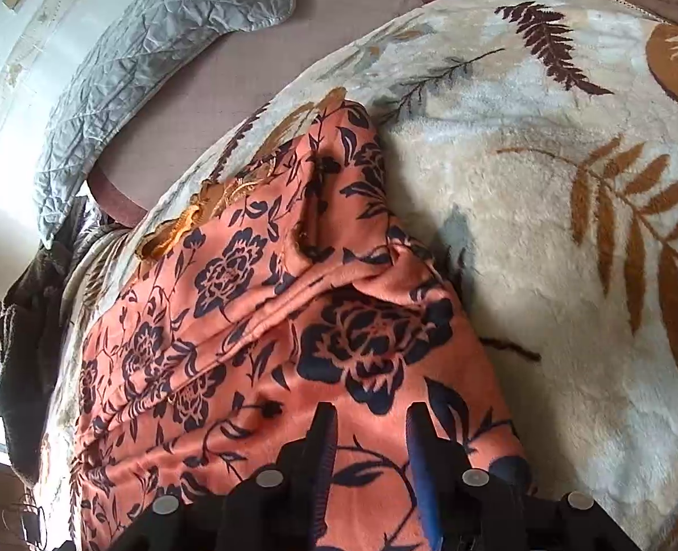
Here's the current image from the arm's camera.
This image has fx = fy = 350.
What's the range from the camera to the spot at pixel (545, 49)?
Approx. 213 millimetres.

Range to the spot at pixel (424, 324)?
Approx. 149 millimetres.

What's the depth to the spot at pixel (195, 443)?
Approx. 192 millimetres.

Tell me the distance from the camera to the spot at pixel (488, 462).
Approx. 102 millimetres.

